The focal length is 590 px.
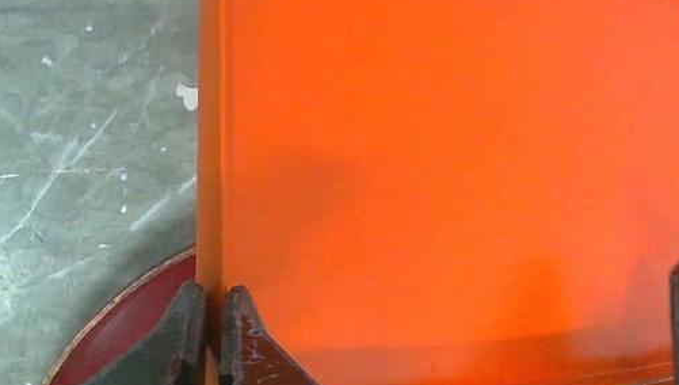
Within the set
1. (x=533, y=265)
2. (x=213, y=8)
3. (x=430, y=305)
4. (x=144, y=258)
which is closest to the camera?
(x=213, y=8)

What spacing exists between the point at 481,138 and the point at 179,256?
0.449 ft

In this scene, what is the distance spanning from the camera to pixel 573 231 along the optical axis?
24.9cm

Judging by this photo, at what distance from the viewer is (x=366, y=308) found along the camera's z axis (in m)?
0.182

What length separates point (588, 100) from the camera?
0.263m

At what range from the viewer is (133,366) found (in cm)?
8.6

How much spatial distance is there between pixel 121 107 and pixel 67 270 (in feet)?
0.272

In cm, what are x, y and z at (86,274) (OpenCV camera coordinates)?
(-12.3, 4.0, 26.8)

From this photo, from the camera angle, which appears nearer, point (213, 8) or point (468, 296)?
point (213, 8)

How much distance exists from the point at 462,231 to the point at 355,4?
84mm

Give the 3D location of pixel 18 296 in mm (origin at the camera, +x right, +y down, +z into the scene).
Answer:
(-153, 49, 258)

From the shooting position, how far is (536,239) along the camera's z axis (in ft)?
0.768

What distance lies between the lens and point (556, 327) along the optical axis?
0.237 metres

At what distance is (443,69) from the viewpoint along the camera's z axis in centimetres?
21.2

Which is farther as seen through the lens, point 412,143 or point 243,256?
point 412,143

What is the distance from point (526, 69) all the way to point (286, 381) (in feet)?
0.622

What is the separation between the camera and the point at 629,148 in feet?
0.914

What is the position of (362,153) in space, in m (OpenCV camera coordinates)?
(0.006, -0.012, 0.187)

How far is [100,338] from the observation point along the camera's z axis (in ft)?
0.834

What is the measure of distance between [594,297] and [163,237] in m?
0.192

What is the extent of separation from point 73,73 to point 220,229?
142 mm

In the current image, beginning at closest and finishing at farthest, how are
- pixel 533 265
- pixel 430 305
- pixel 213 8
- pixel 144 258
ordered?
pixel 213 8 < pixel 430 305 < pixel 533 265 < pixel 144 258

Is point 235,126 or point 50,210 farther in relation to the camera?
point 50,210
